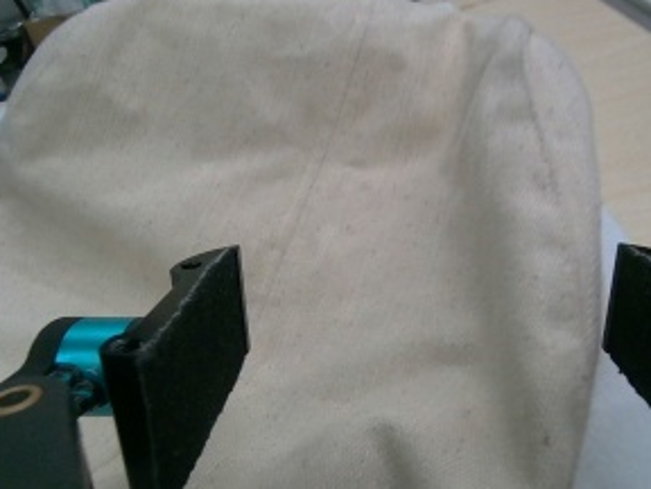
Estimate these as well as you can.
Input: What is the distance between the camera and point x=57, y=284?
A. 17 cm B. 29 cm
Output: A
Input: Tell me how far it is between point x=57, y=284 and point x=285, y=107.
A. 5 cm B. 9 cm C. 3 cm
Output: B
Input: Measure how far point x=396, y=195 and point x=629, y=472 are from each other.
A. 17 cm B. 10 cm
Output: B
